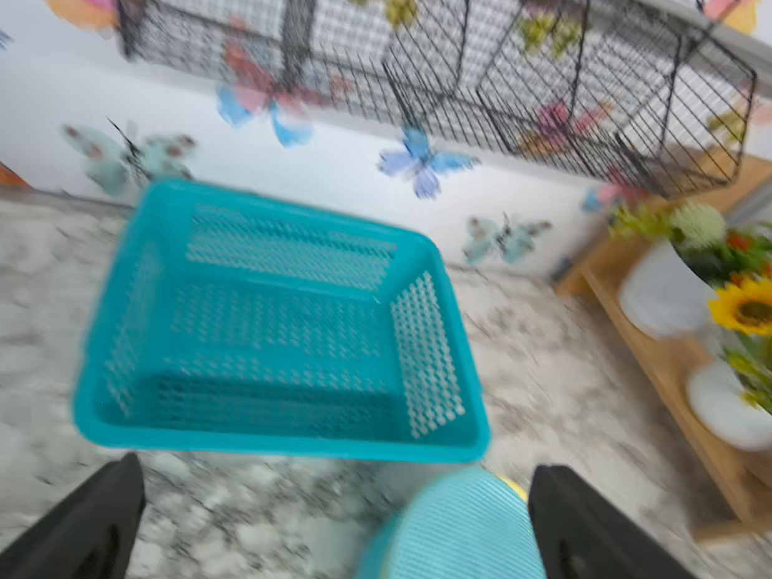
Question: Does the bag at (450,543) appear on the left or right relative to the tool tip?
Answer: right

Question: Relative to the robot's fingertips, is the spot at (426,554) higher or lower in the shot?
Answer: lower

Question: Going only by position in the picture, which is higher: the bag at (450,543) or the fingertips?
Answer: the fingertips

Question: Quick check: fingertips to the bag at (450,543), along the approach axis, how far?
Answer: around 0.13 m

